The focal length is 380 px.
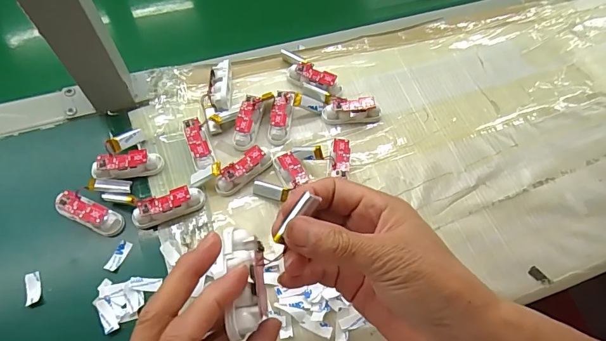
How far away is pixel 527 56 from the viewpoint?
1.525 feet

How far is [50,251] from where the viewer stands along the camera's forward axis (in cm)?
32.9

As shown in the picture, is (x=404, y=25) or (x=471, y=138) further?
(x=404, y=25)

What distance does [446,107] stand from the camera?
423 mm

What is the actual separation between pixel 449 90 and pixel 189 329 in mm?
376

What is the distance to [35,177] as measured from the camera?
1.188 ft

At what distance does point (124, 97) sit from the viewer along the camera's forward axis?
389mm

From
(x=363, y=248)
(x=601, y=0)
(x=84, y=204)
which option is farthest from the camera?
(x=601, y=0)

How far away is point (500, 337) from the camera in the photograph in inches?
7.93

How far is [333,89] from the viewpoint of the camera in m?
0.41

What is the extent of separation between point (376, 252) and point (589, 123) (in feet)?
1.20

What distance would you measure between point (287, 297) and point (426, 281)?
0.15 metres

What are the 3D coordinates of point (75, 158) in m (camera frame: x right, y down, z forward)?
(-0.223, -0.011, 0.375)

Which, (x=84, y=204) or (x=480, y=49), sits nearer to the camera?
(x=84, y=204)

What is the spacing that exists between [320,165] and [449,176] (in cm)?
12.9

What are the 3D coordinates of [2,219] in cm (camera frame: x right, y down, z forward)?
(-26.6, 4.3, 33.9)

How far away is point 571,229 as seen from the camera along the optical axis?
0.36 metres

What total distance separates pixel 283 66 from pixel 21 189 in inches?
11.25

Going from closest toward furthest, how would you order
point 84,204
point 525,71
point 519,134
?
1. point 84,204
2. point 519,134
3. point 525,71

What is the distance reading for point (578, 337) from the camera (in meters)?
0.22

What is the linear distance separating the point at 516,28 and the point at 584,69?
92mm

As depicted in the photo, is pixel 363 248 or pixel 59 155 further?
pixel 59 155

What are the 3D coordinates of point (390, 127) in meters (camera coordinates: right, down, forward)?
(0.093, -0.046, 0.406)
